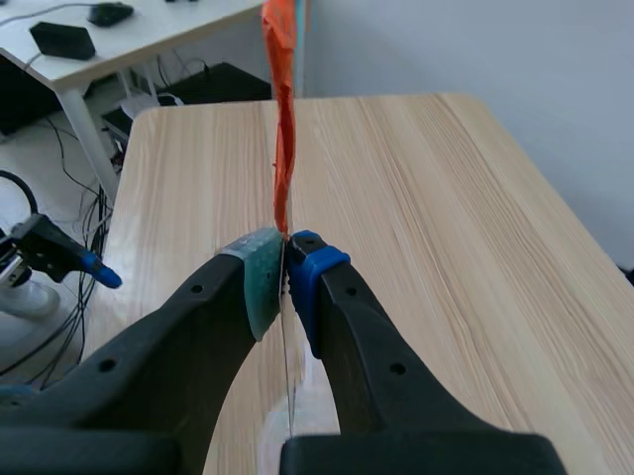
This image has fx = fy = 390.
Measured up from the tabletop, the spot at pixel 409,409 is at 30.5 centimetres.
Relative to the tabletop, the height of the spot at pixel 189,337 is 29.3 centimetres.
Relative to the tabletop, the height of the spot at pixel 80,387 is 30.4 centimetres.
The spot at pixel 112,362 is 30.1 centimetres above the tabletop.
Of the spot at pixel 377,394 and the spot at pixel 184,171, the spot at pixel 377,394 is higher.
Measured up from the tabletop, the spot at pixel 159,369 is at 29.8 centimetres.
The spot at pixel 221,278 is 28.9 centimetres above the tabletop.
